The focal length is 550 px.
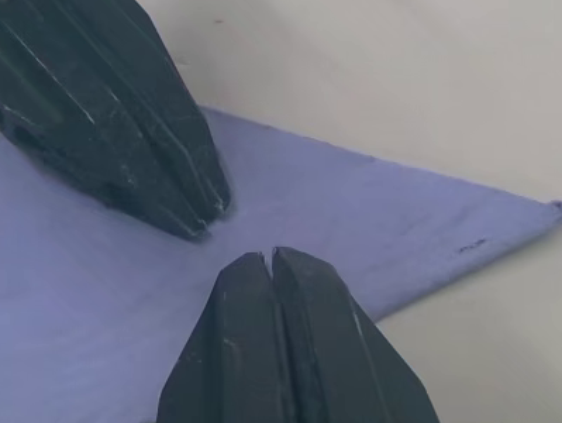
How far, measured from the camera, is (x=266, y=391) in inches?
2.43

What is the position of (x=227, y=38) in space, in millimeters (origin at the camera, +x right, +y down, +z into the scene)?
(-14, -45, 142)

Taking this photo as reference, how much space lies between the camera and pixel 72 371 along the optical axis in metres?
0.088

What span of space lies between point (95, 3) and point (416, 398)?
8.5 centimetres

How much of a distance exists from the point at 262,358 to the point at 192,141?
0.049m

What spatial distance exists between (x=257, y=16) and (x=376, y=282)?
0.085m

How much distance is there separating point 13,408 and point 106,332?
19 millimetres

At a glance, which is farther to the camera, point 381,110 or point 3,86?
point 381,110

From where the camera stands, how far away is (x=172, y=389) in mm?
65

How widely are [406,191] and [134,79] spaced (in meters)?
0.054

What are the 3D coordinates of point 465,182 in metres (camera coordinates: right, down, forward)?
(0.036, -0.006, 0.114)

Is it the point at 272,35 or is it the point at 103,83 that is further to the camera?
the point at 272,35

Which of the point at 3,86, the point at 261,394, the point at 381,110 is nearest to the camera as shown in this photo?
the point at 261,394

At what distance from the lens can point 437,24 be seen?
14.3 cm

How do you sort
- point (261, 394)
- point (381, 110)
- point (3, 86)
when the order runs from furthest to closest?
point (381, 110)
point (3, 86)
point (261, 394)

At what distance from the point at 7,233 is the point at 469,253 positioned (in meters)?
0.088

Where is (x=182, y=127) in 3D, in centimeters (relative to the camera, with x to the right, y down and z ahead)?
(-1.8, -1.5, 10.0)

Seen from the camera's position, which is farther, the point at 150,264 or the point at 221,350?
the point at 150,264

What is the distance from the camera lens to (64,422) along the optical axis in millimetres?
83

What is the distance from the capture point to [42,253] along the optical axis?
0.338ft

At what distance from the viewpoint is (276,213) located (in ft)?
0.361

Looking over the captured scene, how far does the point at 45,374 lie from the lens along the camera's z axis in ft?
0.287

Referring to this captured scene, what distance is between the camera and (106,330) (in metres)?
0.091
